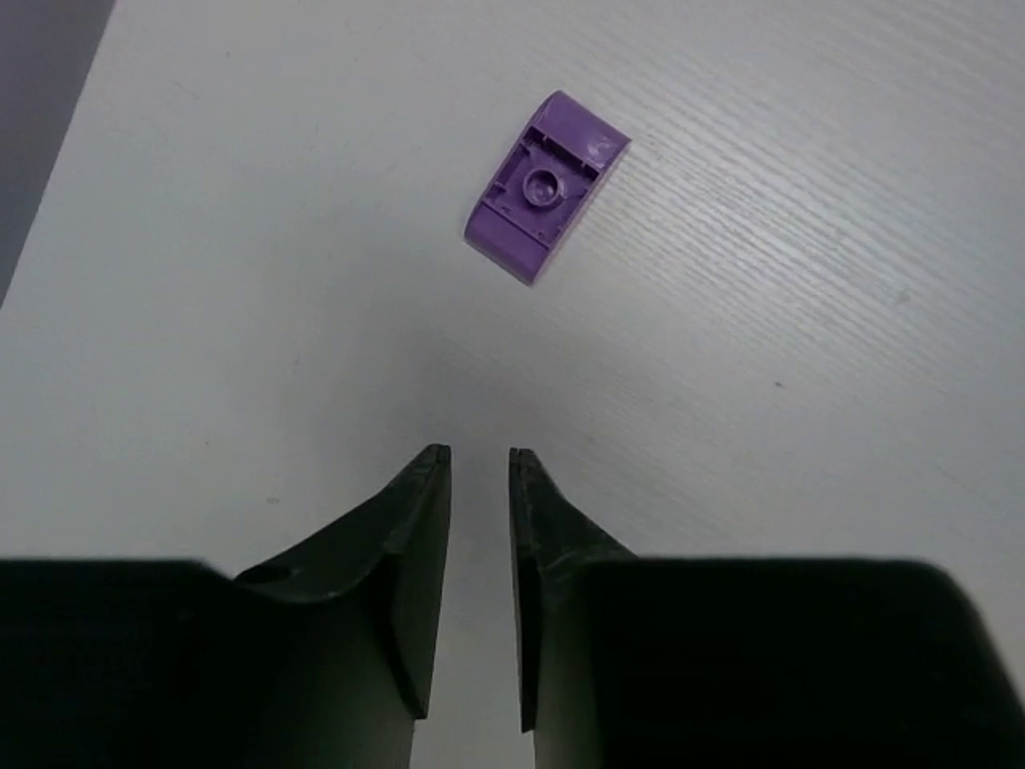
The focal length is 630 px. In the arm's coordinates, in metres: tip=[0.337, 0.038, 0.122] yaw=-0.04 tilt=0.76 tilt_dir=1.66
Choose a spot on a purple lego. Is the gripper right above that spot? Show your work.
Purple lego: pixel (564, 152)
Where the gripper would land: (520, 397)
Gap right in the picture ≈ 0.017 m
Gap up in the picture ≈ 0.090 m
Picture right, in the arm's axes = (cos(yaw), sin(yaw)) = (cos(-0.04), sin(-0.04)) = (0.999, -0.040)
Picture up, in the arm's axes = (-sin(yaw), cos(yaw)) = (0.040, 0.999)
Move = gap right × picture right + gap up × picture up = 0.017 × (0.999, -0.040) + 0.090 × (0.040, 0.999) = (0.021, 0.089) m
Target = tip + move = (0.337, 0.038) + (0.021, 0.089) = (0.358, 0.127) m
Distance to move = √(0.021² + 0.089²) = 0.091 m
Lined up (within 0.02 m)? 0.091 ≥ 0.02, so no
